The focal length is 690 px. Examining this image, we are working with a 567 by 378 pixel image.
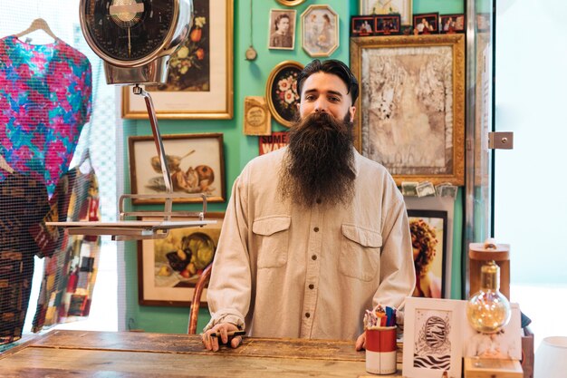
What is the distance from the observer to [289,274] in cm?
249

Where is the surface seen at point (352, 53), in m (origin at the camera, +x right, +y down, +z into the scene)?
(0.35, -0.68, 3.45)

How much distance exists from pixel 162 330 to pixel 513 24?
2.29 metres

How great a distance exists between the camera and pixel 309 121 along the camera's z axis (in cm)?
258

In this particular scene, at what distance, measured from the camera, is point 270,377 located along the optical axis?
1729 millimetres

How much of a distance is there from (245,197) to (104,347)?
82 centimetres

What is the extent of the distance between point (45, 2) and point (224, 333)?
185 centimetres

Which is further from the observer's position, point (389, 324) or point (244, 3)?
point (244, 3)

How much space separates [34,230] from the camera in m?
3.04

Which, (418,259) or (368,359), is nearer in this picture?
(368,359)

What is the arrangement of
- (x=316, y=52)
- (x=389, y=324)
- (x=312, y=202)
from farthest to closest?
(x=316, y=52)
(x=312, y=202)
(x=389, y=324)

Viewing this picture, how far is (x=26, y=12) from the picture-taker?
299cm

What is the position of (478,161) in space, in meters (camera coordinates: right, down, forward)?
(0.87, -0.12, 3.07)

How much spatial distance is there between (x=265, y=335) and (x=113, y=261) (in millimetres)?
1448

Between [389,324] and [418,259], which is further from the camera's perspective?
[418,259]

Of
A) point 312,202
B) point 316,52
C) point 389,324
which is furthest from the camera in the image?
point 316,52

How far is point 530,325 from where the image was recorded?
2588mm

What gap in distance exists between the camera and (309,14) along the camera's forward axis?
11.0 ft

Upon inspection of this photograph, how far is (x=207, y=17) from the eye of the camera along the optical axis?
11.6 ft

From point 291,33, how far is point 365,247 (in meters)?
1.33

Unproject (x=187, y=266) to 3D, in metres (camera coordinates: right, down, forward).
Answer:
(-0.50, 0.40, 3.60)

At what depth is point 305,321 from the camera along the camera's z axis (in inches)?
97.5

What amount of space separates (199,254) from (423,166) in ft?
4.02
